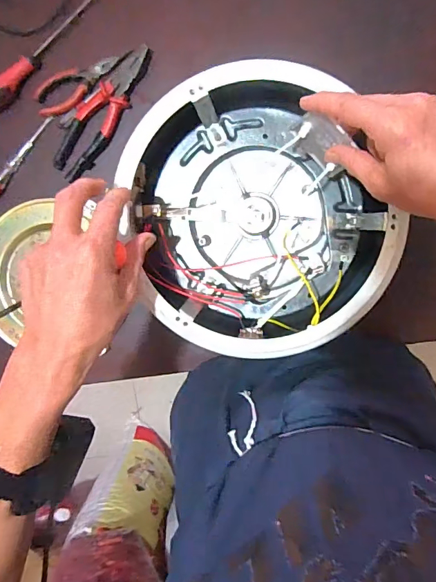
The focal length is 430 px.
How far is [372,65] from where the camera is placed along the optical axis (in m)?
0.588

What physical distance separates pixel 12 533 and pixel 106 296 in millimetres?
190

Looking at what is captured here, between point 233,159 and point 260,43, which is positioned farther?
point 260,43

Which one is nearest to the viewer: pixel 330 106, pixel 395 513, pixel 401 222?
pixel 395 513

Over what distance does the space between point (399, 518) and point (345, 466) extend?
0.205 ft

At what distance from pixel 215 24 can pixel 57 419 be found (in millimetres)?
549

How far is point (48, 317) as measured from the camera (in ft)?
1.078

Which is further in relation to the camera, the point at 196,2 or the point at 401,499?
the point at 196,2

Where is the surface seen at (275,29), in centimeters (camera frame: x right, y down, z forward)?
(8.1, -37.0, 58.8)

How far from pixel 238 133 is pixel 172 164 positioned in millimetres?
78

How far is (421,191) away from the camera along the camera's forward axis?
31.5 centimetres

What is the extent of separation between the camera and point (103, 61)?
590mm

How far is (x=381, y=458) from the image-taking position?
13.10 inches

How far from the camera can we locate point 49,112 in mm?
597

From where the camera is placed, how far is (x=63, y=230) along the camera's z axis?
33.8 centimetres

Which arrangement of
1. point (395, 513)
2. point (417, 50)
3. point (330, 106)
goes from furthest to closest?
point (417, 50)
point (330, 106)
point (395, 513)

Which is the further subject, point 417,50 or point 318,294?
point 417,50

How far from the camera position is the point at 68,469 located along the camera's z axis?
0.391m

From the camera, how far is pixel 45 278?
33.0 centimetres

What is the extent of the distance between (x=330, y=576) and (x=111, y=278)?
0.787 feet

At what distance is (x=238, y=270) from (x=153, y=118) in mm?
186

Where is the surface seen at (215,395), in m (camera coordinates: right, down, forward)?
(-0.003, 0.121, 0.509)

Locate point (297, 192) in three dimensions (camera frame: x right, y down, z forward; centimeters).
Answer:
(8.8, -11.0, 47.3)
